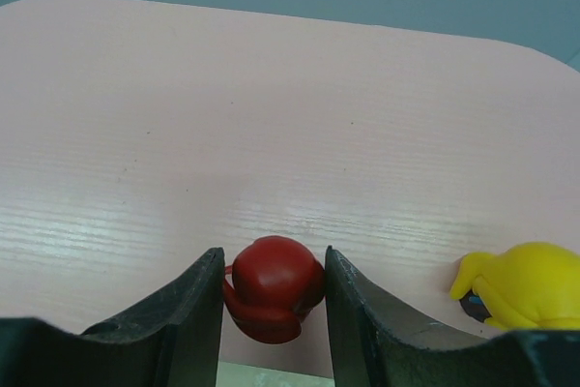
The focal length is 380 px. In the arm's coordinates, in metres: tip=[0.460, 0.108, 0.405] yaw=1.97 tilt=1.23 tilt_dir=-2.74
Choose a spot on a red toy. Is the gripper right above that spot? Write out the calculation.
Red toy: at (275, 287)
Where the gripper would land: (274, 253)
Offset right in the picture ≈ 0.001 m
Offset up in the picture ≈ -0.016 m
Picture right, in the arm's axes = (cos(yaw), sin(yaw)) = (cos(1.97), sin(1.97)) = (-0.389, 0.921)
Picture up, in the arm's axes = (-sin(yaw), cos(yaw)) = (-0.921, -0.389)
Move = offset right × picture right + offset up × picture up = 0.001 × (-0.389, 0.921) + (-0.016) × (-0.921, -0.389) = (0.014, 0.007) m
New position = tip + move = (0.460, 0.108) + (0.014, 0.007) = (0.474, 0.115) m
Length of the move = √(0.014² + 0.007²) = 0.016 m
Lined up (within 0.02 m)? 0.016 < 0.02, so yes
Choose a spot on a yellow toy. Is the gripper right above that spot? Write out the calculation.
Yellow toy: at (522, 284)
Where the gripper would land: (274, 253)
Offset right in the picture ≈ 0.085 m
Offset up in the picture ≈ -0.014 m
Picture right, in the arm's axes = (cos(yaw), sin(yaw)) = (cos(1.97), sin(1.97)) = (-0.389, 0.921)
Picture up, in the arm's axes = (-sin(yaw), cos(yaw)) = (-0.921, -0.389)
Move = offset right × picture right + offset up × picture up = 0.085 × (-0.389, 0.921) + (-0.014) × (-0.921, -0.389) = (-0.020, 0.084) m
New position = tip + move = (0.460, 0.108) + (-0.020, 0.084) = (0.440, 0.192) m
Length of the move = √((-0.020)² + 0.084²) = 0.086 m
Lined up (within 0.02 m)? 0.086 ≥ 0.02, so no
